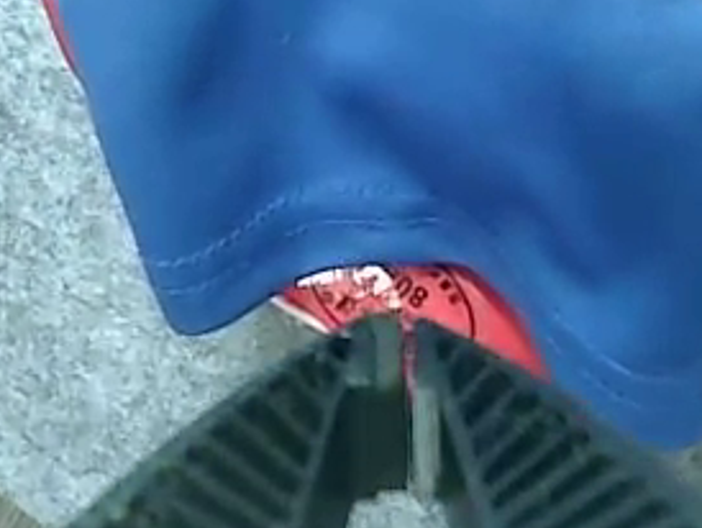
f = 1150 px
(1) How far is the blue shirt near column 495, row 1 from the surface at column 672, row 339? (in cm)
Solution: 5.1 centimetres.
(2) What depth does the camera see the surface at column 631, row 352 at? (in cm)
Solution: 15.8 centimetres.
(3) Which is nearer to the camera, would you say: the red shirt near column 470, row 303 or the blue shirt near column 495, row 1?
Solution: The blue shirt.
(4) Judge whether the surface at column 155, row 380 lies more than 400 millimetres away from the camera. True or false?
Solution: False.
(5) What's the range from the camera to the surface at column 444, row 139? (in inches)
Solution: 6.5 inches.
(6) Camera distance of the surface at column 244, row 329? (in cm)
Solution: 24.8 centimetres.
